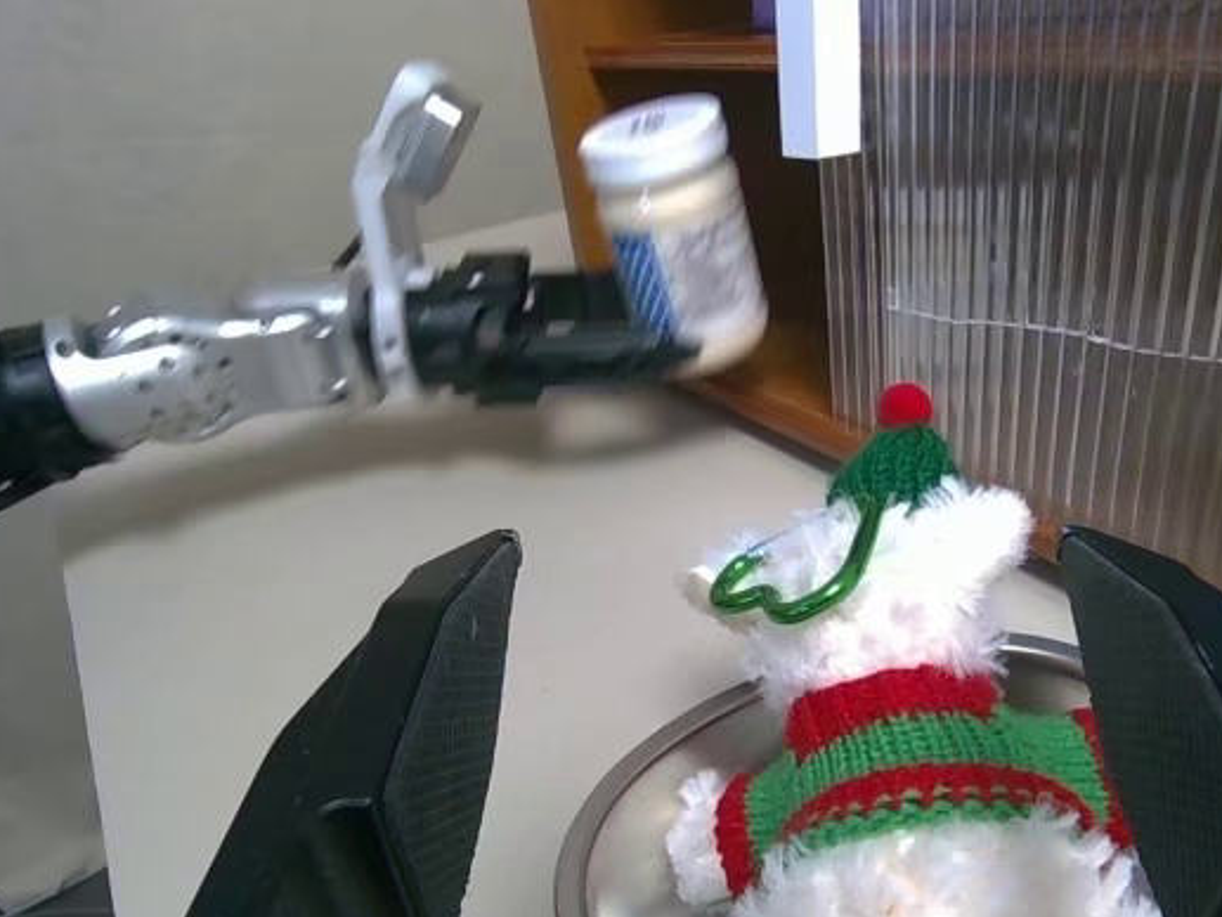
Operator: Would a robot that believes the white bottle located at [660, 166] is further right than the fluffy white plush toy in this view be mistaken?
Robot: Yes
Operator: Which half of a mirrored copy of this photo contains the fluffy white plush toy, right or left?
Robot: Left
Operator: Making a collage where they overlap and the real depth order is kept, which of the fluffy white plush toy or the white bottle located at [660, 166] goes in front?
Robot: The fluffy white plush toy
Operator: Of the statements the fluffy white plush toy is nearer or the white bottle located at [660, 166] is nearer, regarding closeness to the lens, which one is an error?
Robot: The white bottle is nearer
